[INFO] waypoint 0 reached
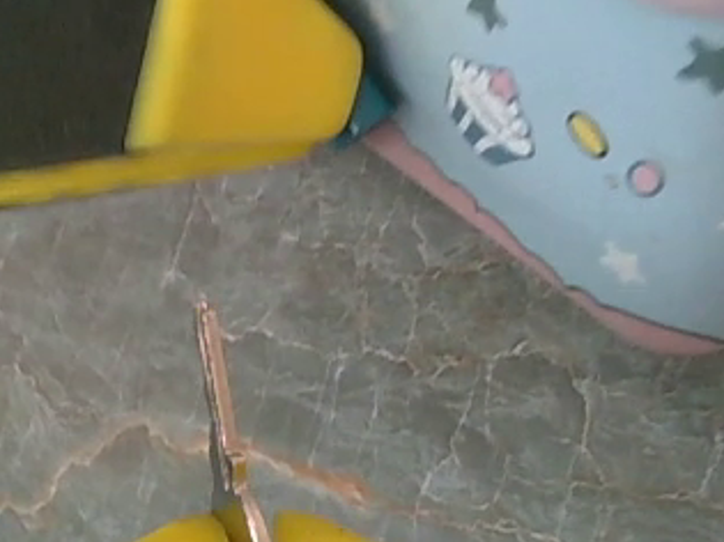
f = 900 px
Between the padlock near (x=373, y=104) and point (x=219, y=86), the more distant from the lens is the padlock near (x=373, y=104).
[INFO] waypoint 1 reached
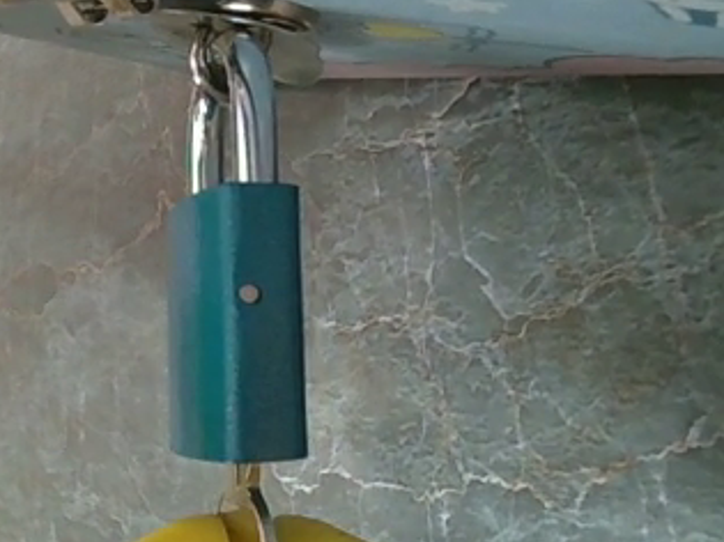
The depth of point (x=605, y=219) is 11.8cm.
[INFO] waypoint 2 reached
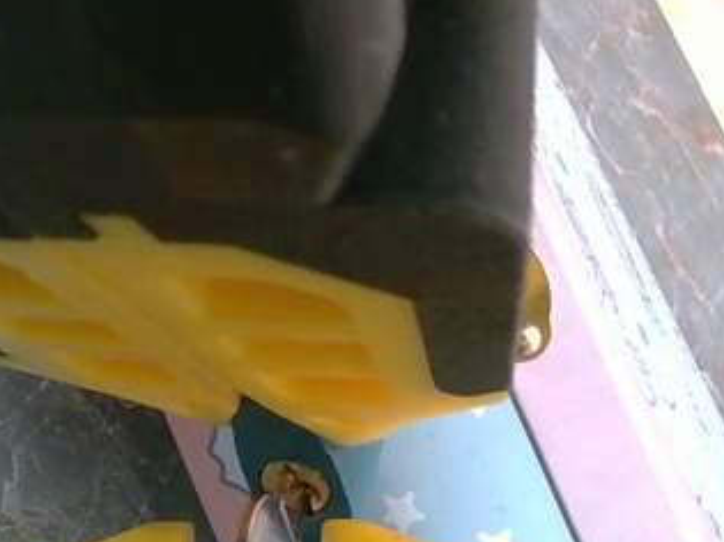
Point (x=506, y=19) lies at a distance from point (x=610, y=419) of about 9.5cm.
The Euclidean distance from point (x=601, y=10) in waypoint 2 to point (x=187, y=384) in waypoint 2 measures 43.2cm.
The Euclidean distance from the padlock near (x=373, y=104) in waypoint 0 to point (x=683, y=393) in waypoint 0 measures 8.9cm.
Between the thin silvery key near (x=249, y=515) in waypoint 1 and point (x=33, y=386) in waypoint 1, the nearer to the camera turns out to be the thin silvery key near (x=249, y=515) in waypoint 1.
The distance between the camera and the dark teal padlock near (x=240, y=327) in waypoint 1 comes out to 8.0cm.
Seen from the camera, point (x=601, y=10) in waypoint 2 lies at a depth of 46.5cm.
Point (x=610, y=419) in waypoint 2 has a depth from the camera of 13.3cm.
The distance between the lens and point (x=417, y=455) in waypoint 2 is 13.8cm.
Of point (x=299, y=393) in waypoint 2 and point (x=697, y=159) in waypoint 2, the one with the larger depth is point (x=697, y=159) in waypoint 2.
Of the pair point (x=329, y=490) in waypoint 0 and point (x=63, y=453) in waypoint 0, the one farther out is point (x=63, y=453) in waypoint 0.
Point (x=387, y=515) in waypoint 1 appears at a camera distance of 14.9cm.
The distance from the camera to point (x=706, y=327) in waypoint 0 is 12.8cm.
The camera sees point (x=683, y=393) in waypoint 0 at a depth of 18.4cm.
